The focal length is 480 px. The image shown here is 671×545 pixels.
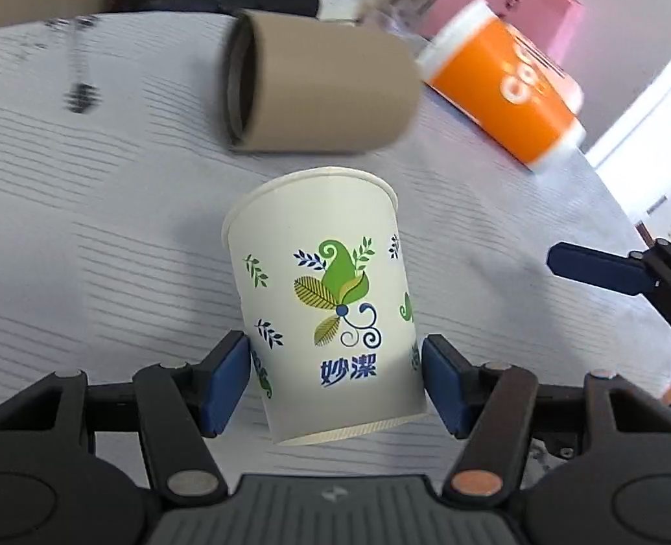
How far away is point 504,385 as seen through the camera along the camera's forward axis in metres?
0.094

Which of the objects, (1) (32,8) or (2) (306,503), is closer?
(2) (306,503)

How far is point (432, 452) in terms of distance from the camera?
214 millimetres

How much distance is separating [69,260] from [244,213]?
100mm

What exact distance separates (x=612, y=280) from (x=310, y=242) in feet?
0.557

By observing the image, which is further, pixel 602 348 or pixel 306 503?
pixel 602 348

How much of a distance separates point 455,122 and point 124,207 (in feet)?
0.870

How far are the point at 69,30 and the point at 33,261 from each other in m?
0.173

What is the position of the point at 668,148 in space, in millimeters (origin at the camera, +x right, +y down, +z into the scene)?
(901, -314, 1046)

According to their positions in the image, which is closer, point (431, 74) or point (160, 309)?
point (160, 309)

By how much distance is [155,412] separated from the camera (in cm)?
8.2

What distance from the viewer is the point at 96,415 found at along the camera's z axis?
3.49 inches

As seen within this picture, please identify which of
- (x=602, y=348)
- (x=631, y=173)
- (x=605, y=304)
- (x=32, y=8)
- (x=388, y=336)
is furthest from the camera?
(x=631, y=173)

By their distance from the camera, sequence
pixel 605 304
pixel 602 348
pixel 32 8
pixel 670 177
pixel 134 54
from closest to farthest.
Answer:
pixel 134 54 < pixel 602 348 < pixel 605 304 < pixel 32 8 < pixel 670 177

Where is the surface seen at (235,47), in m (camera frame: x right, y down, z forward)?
(-0.056, -0.125, 0.246)

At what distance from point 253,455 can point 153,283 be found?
85 mm

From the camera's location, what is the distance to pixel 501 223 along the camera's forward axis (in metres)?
0.322

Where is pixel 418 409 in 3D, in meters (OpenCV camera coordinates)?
(0.024, 0.040, 0.135)

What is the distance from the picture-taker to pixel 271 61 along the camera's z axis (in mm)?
208

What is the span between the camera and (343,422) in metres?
0.133

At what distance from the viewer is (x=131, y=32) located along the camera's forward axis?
0.273 meters

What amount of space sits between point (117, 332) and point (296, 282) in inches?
3.77

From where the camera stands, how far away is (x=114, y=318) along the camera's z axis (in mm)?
187
